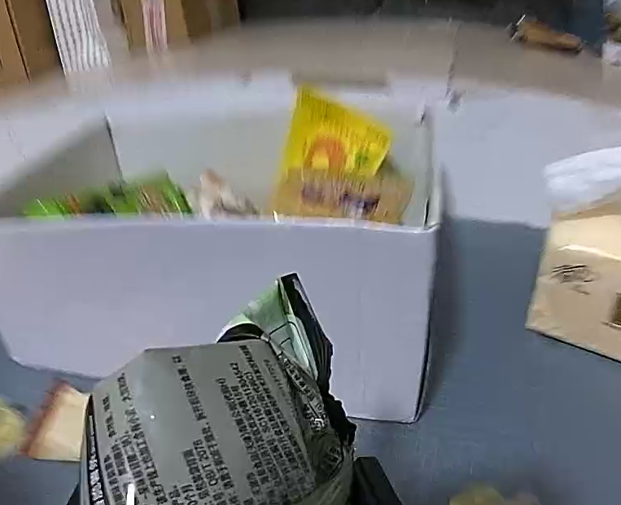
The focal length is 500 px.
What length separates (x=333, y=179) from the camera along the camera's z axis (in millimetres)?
302

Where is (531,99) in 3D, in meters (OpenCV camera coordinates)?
(0.185, -0.131, 0.375)

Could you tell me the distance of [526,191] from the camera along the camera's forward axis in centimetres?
41.8

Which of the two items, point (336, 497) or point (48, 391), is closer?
point (336, 497)

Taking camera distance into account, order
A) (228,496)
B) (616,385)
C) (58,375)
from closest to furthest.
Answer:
(228,496), (616,385), (58,375)

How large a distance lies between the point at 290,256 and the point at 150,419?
0.450ft

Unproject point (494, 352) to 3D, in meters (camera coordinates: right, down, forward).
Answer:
(0.119, 0.059, 0.301)

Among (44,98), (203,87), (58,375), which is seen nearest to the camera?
(58,375)

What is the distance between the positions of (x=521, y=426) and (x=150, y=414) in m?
0.23

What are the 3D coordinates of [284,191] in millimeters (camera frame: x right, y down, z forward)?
(-15, -37, 302)

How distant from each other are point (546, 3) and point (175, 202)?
78.5 cm

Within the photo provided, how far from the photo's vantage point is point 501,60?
0.49 metres

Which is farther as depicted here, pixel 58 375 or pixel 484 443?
pixel 58 375

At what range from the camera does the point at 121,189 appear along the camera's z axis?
13.95 inches

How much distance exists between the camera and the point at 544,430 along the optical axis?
24.6 cm

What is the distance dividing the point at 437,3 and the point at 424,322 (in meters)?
0.82

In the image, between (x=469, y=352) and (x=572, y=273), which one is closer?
(x=572, y=273)

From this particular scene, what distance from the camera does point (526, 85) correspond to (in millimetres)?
398

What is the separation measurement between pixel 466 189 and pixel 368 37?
0.31 m

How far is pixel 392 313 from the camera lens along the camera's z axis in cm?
22.1

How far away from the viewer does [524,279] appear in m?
0.36

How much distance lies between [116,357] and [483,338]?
23.3cm

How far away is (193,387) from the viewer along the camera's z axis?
9.1cm
